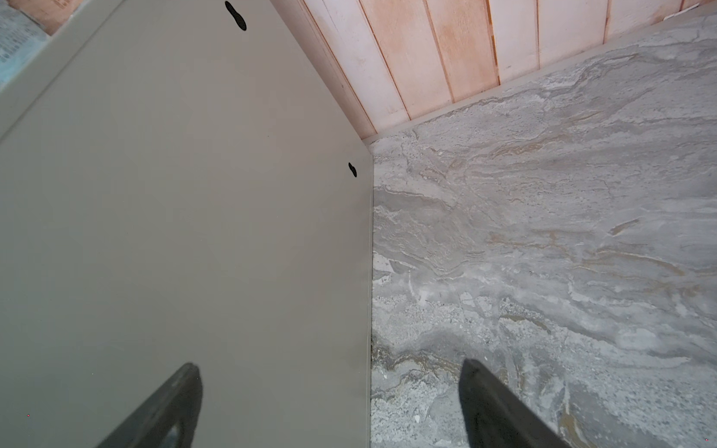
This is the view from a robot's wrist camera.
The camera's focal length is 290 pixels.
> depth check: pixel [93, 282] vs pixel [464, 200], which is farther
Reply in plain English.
Comparing pixel [93, 282] with pixel [464, 200], the object at greater depth is pixel [464, 200].
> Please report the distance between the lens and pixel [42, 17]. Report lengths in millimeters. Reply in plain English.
The range from the camera to pixel [42, 17] is 146 millimeters.
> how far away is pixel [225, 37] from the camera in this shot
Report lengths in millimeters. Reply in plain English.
Judging by eye, pixel [225, 37] is 221 millimeters from the camera.
